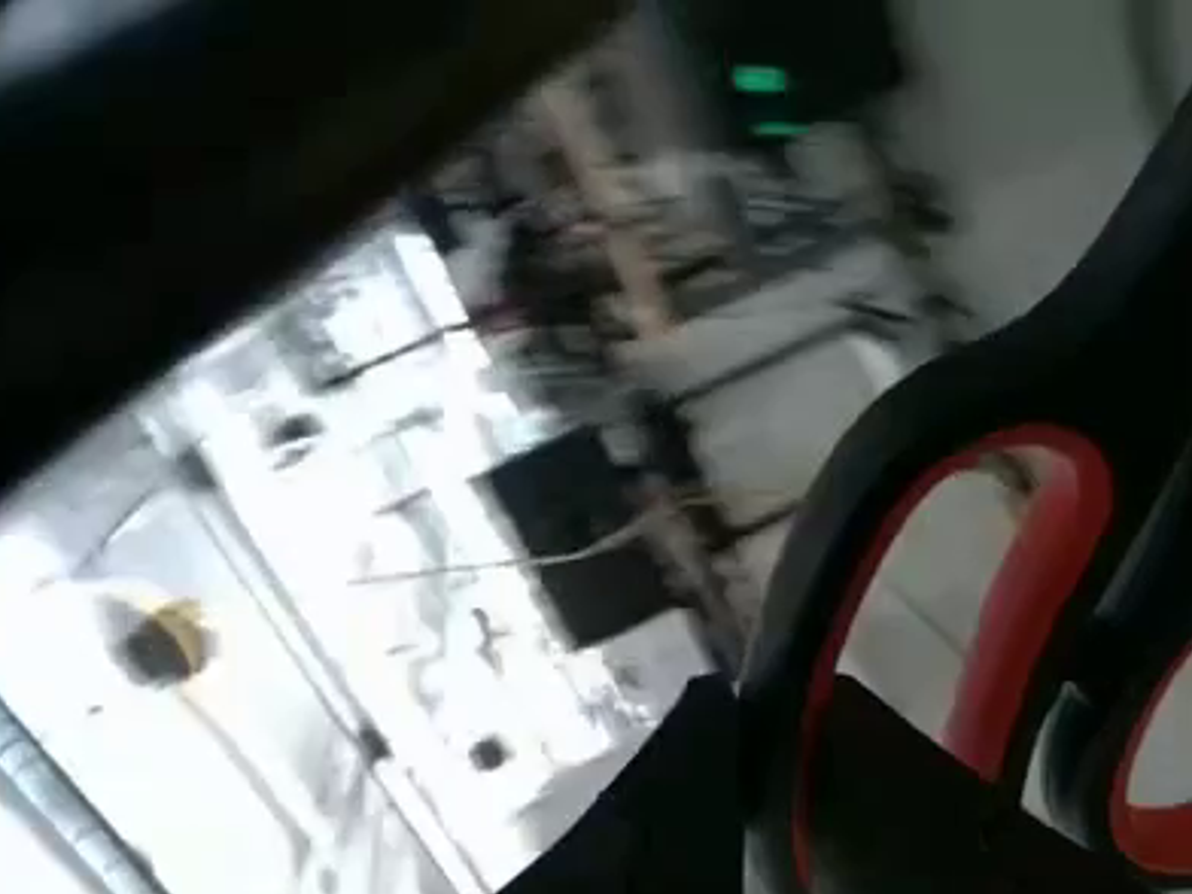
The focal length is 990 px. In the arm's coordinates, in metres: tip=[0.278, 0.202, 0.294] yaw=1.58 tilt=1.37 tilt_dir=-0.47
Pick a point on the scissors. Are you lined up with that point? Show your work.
Scissors: at (1087, 609)
Where the gripper would land if it went straight down: (1072, 598)
Gap right in the image ~ 0.002 m
Gap up in the image ~ -0.002 m
Image right, in the arm's axes = (cos(yaw), sin(yaw)) = (cos(1.58), sin(1.58)) = (-0.009, 1.000)
Image up, in the arm's axes = (-sin(yaw), cos(yaw)) = (-1.000, -0.009)
Move = gap right * image right + gap up * image up = 0.002 * (-0.009, 1.000) + (-0.002) * (-1.000, -0.009) = (0.002, 0.002) m
New position = tip + move = (0.278, 0.202) + (0.002, 0.002) = (0.280, 0.204) m
Length of the move = sqrt(0.002**2 + 0.002**2) = 0.003 m
Lined up (within 0.02 m)? 0.003 < 0.02, so yes
